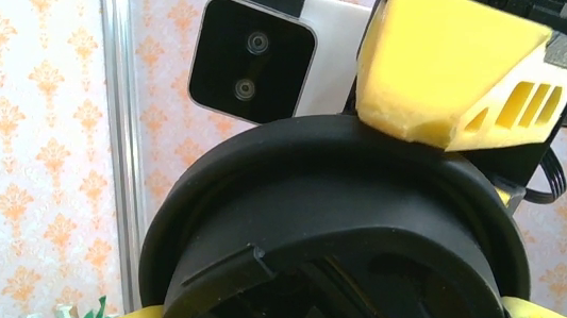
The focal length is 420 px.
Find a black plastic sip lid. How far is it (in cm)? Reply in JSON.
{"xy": [331, 262], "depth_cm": 7.0}
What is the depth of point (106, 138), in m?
0.762
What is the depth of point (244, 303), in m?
0.072
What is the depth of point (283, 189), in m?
0.071
